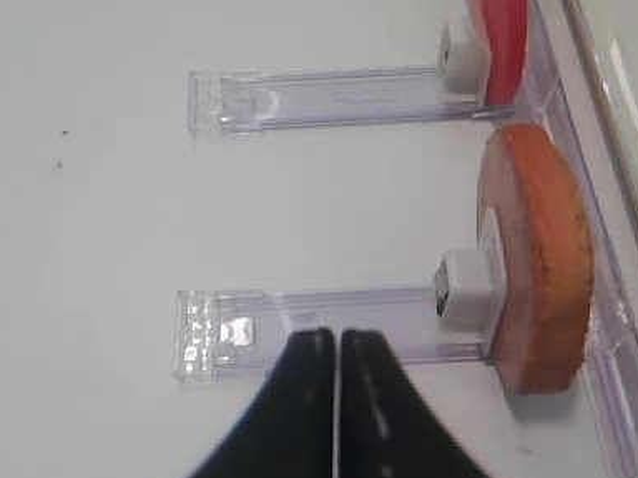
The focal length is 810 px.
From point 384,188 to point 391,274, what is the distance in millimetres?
47

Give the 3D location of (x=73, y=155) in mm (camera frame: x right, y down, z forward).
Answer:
(-123, -42, 411)

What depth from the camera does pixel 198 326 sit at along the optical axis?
1.168 feet

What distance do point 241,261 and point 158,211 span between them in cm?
5.1

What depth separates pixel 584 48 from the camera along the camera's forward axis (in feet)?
1.339

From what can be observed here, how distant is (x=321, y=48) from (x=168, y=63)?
0.275 ft

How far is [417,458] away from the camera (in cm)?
8.3

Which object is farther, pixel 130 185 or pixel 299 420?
pixel 130 185

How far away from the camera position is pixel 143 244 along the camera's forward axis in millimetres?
381

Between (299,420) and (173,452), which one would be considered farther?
(173,452)

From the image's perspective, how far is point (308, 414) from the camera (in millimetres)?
92

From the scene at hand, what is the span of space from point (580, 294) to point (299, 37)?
0.243 m

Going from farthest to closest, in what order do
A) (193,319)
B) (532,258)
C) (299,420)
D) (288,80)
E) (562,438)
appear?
1. (288,80)
2. (193,319)
3. (562,438)
4. (532,258)
5. (299,420)

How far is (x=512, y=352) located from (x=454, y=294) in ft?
0.095

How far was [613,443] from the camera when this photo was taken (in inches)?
12.29

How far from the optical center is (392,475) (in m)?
0.080

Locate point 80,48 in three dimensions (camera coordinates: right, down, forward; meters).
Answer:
(-0.133, -0.106, 0.449)

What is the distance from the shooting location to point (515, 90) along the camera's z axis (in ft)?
1.280

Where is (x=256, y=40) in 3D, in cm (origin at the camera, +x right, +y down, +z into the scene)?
(-3.5, -11.0, 44.4)

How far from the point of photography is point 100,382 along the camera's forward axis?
0.346 m

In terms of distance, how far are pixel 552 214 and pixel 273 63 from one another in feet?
0.723

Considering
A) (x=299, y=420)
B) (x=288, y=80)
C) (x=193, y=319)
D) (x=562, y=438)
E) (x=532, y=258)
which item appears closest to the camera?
(x=299, y=420)
